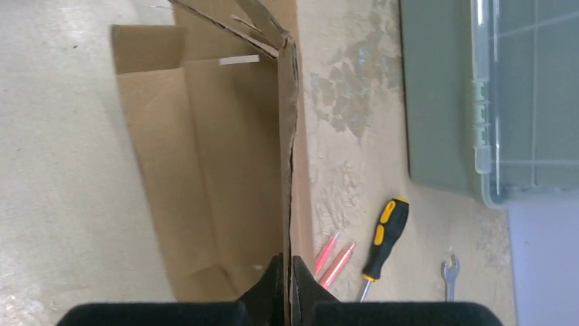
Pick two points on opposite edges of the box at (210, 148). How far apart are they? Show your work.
Real size ≈ 16.0 cm
Opposite edges: (137, 162), (305, 131)
Size in the image = sqrt((305 - 137)^2 + (162 - 131)^2) = 171 px
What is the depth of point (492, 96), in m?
0.30
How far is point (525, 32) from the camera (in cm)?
27.2
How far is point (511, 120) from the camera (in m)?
0.29
